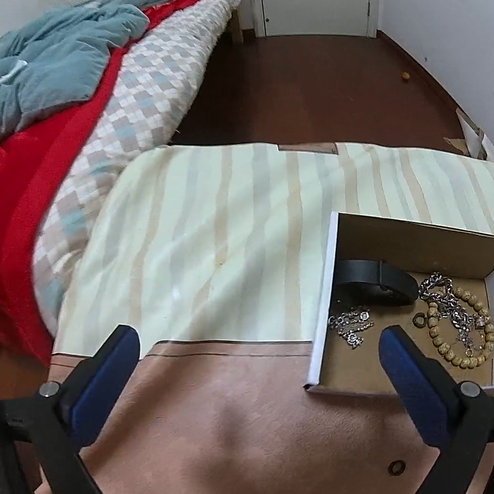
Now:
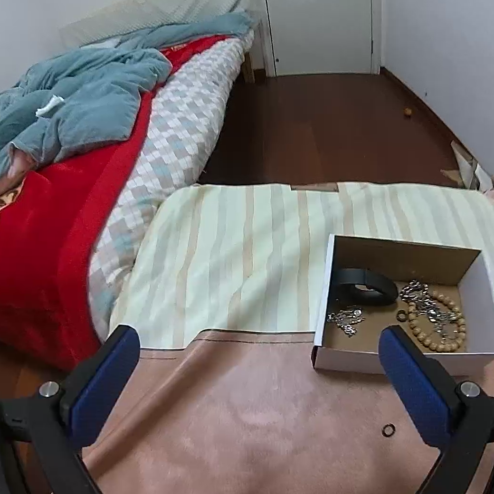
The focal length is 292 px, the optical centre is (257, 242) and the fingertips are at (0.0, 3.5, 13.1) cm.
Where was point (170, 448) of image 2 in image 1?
[132, 481]
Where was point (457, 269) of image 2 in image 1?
[489, 261]
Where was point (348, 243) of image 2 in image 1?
[357, 224]
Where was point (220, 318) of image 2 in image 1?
[183, 321]
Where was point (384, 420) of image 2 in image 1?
[392, 455]
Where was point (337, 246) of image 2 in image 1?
[341, 228]
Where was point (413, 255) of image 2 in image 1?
[438, 242]
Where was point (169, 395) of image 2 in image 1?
[122, 422]
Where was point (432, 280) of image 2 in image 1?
[457, 273]
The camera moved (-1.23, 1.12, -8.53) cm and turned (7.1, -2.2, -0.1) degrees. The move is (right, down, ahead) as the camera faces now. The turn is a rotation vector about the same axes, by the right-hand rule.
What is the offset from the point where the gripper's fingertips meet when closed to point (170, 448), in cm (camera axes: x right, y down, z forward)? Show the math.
Same point in image 1: (132, 481)
Lens distortion: too large to triangulate
Estimated depth ≈ 22.3 cm
Right of the camera ≈ -8.5 cm
Down from the camera ≈ 20.0 cm
Offset = (right, down, depth) - fingertips = (-8.5, 20.0, 22.3) - (0.0, 3.5, 13.1) = (-8.5, 16.5, 9.2) cm
If I closed now, would that point be between the fingertips? no
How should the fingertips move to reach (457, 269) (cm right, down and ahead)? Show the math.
Same point in image 1: (489, 261)
Lens distortion: too large to triangulate
Estimated depth ≈ 27.4 cm
Right of the camera ≈ 22.7 cm
Down from the camera ≈ 3.1 cm
Offset = (right, down, depth) - fingertips = (22.7, 3.1, 27.4) - (0.0, 3.5, 13.1) = (22.7, -0.4, 14.3) cm
If I closed now, would that point be between the fingertips? no
